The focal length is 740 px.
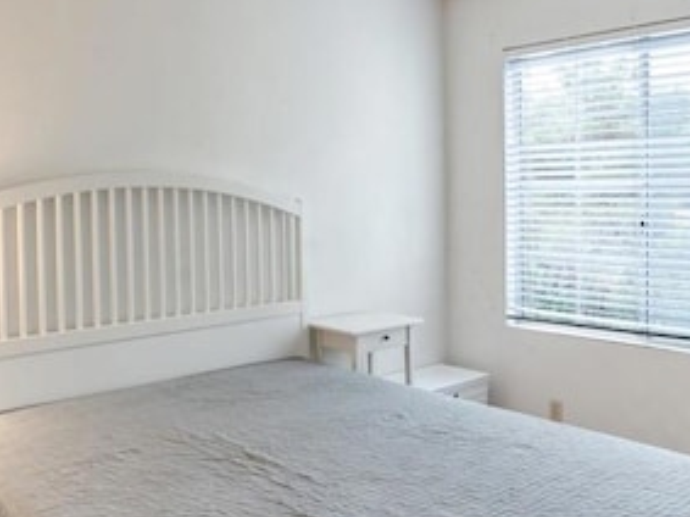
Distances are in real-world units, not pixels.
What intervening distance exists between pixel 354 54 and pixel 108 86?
1.35 m

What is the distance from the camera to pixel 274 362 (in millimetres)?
3451

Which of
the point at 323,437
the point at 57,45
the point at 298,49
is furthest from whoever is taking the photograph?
the point at 298,49

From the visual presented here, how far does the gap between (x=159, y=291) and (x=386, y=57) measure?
1797 mm

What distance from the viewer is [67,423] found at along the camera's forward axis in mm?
2577

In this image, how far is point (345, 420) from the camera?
8.43ft

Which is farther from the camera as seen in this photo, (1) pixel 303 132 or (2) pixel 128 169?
(1) pixel 303 132

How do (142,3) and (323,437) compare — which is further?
(142,3)

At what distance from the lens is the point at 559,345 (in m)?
3.83

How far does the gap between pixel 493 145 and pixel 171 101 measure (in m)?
1.83

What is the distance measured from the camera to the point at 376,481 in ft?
6.70

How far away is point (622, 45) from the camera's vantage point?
11.4 ft

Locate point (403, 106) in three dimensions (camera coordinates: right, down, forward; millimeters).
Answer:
(336, -870, 4094)

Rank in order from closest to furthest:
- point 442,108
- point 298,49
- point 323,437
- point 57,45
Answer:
point 323,437 → point 57,45 → point 298,49 → point 442,108

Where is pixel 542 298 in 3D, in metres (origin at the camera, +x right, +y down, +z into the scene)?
(1.09, 0.21, 3.99)

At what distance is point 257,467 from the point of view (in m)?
2.17

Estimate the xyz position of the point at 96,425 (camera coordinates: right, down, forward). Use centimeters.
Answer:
(-82, 55, 255)

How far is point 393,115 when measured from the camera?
4.04m

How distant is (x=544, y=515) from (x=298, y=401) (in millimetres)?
1215

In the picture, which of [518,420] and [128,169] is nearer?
[518,420]

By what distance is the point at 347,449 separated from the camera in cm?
229

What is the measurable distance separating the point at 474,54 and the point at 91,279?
7.97 feet

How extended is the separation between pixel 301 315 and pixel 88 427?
130 cm
